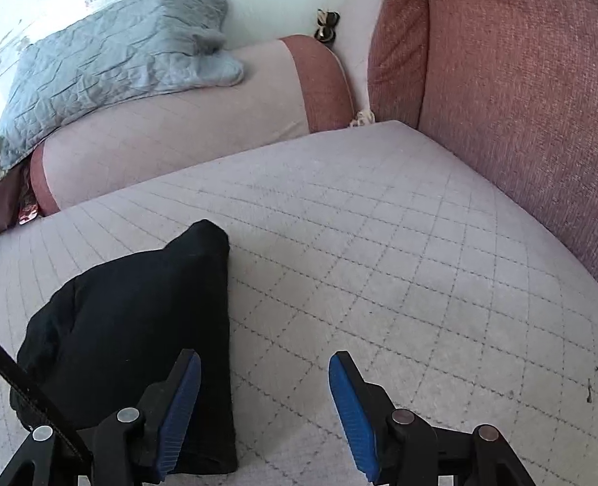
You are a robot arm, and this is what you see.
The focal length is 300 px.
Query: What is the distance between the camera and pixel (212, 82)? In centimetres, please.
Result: roughly 51.2 centimetres
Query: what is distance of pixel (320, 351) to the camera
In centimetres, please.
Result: roughly 19.7 centimetres
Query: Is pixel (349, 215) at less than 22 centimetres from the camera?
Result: no
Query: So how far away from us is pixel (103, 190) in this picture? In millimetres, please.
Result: roughly 587 millimetres
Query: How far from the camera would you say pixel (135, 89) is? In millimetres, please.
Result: roughly 510 millimetres
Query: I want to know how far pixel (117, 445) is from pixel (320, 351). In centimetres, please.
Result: roughly 15.9 centimetres
